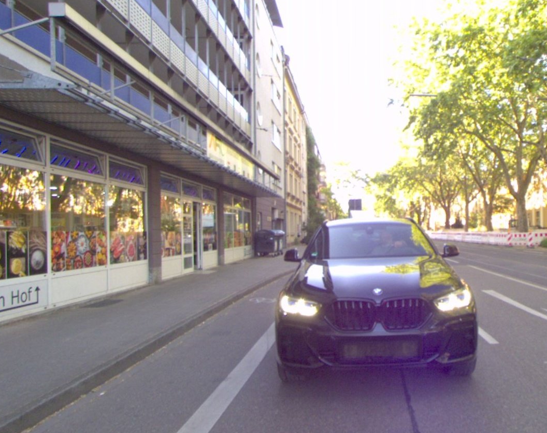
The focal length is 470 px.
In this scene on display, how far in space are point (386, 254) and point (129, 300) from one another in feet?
22.3

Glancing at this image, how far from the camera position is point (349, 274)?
17.4ft

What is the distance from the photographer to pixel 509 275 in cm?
1387

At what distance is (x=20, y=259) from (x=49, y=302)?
1.06 m

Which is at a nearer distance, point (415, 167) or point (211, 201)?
point (211, 201)

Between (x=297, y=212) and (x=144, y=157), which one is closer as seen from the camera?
(x=144, y=157)

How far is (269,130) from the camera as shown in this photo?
30294mm

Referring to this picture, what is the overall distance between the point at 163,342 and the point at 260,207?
1989 centimetres

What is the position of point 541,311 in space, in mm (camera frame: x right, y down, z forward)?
(5154, 1802, 8091)

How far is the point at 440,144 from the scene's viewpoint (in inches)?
1714

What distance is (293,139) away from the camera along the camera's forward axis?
43.9 meters

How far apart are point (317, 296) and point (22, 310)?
18.7 feet

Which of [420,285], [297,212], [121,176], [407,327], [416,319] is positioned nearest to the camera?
[416,319]

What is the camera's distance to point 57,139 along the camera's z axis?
9.09 m

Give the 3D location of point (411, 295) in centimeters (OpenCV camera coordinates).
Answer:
(129, 72, 410)

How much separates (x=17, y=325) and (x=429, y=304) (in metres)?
6.63

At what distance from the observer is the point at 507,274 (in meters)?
14.4

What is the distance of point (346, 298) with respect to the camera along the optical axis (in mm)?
4107

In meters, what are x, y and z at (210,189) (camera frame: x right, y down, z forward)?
(-2.01, -0.99, 18.00)

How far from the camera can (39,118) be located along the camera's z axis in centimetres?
783

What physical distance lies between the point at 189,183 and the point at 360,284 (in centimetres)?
1209

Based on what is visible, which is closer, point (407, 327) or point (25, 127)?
point (407, 327)

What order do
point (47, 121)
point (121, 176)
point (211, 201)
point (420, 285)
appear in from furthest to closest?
point (211, 201) > point (121, 176) > point (47, 121) > point (420, 285)
